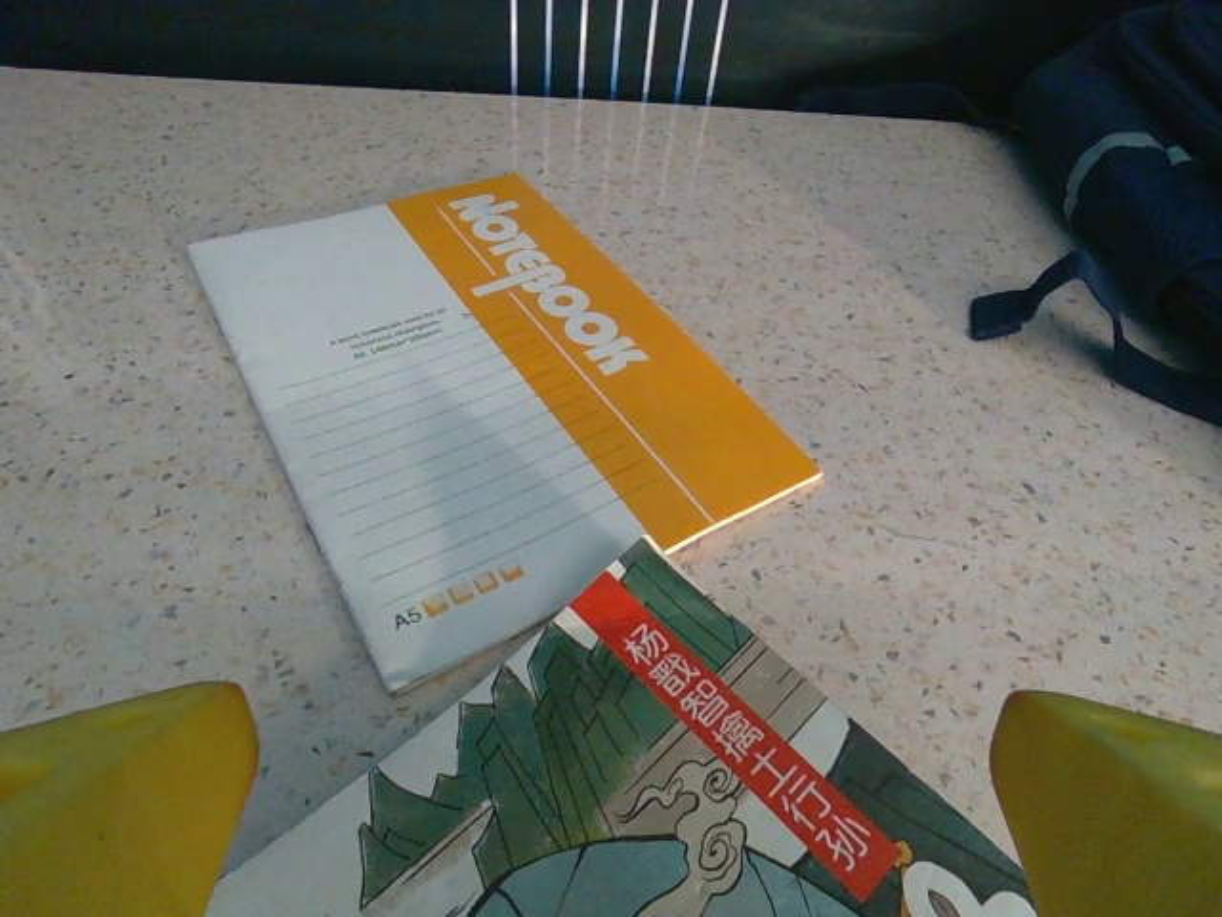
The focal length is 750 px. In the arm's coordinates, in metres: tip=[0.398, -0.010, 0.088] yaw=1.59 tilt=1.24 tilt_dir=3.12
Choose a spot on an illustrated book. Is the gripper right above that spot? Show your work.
Illustrated book: at (707, 765)
Going straight down, the gripper lands at: (585, 881)
Gap right in the picture ≈ 0.024 m
Gap up in the picture ≈ 0.022 m
Picture right, in the arm's axes = (cos(yaw), sin(yaw)) = (cos(1.59), sin(1.59)) = (-0.019, 1.000)
Picture up, in the arm's axes = (-sin(yaw), cos(yaw)) = (-1.000, -0.019)
Move = gap right × picture right + gap up × picture up = 0.024 × (-0.019, 1.000) + 0.022 × (-1.000, -0.019) = (-0.022, 0.024) m
Goal = tip + move = (0.398, -0.010) + (-0.022, 0.024) = (0.376, 0.014) m
Length of the move = √((-0.022)² + 0.024²) = 0.033 m
Lined up (within 0.02 m)? 0.033 ≥ 0.02, so no
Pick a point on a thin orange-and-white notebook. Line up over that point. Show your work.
Thin orange-and-white notebook: at (497, 421)
Going straight down, the gripper lands at: (585, 881)
Gap right in the picture ≈ -0.032 m
Gap up in the picture ≈ 0.129 m
Picture right, in the arm's axes = (cos(yaw), sin(yaw)) = (cos(1.59), sin(1.59)) = (-0.019, 1.000)
Picture up, in the arm's axes = (-sin(yaw), cos(yaw)) = (-1.000, -0.019)
Move = gap right × picture right + gap up × picture up = -0.032 × (-0.019, 1.000) + 0.129 × (-1.000, -0.019) = (-0.128, -0.034) m
Goal = tip + move = (0.398, -0.010) + (-0.128, -0.034) = (0.270, -0.044) m
Length of the move = √((-0.128)² + (-0.034)²) = 0.132 m
Lined up already (within 0.02 m)? 0.132 ≥ 0.02, so no
